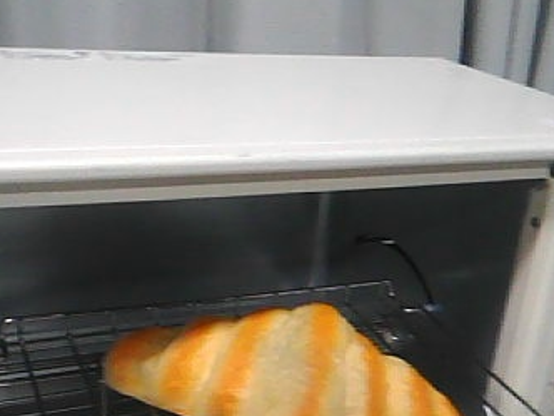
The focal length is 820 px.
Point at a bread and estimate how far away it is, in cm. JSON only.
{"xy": [289, 380], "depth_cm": 33.6}
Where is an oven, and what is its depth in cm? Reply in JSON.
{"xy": [74, 199], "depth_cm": 28.5}
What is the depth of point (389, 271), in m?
0.51
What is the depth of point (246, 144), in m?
0.31
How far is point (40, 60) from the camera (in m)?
0.42
